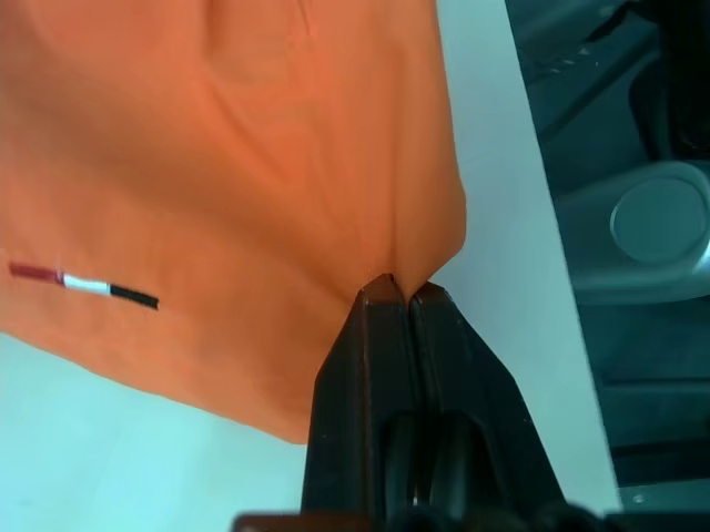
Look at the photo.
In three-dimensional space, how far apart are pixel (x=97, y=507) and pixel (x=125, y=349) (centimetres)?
Approx. 5.8 centimetres
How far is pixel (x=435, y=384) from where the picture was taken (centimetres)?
Approx. 6.5 centimetres
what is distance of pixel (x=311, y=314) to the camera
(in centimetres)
Approx. 10.6 centimetres
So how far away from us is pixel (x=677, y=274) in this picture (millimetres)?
Approx. 299 millimetres
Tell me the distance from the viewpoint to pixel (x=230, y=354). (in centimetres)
Approx. 11.5 centimetres
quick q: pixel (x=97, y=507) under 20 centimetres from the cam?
Yes
